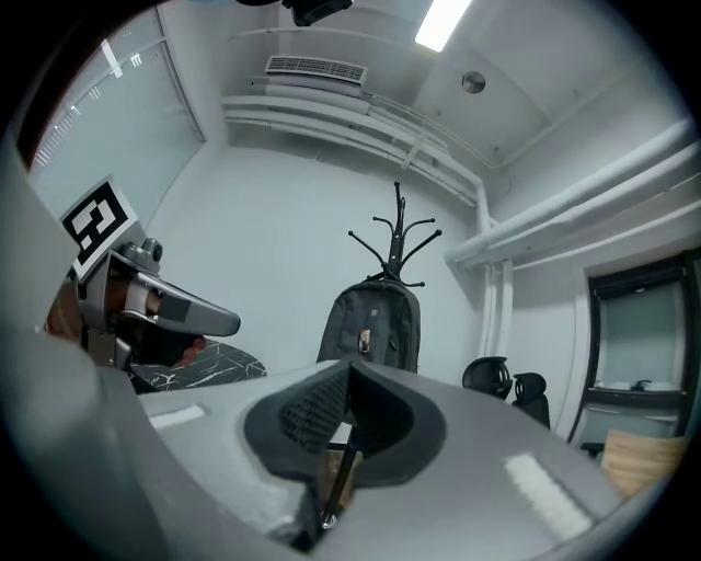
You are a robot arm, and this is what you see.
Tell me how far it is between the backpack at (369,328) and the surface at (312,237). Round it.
42 in

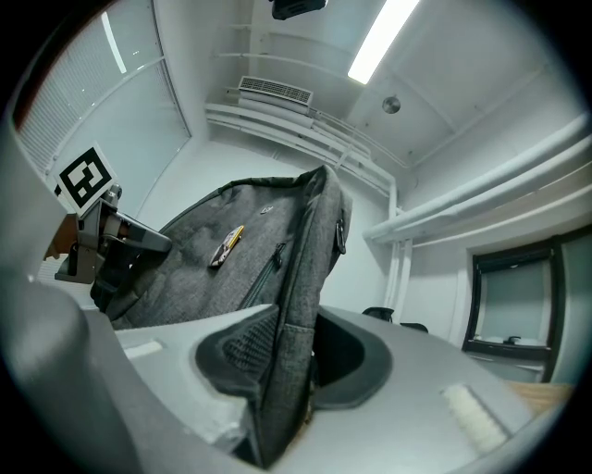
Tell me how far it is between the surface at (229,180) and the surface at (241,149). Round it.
23 in

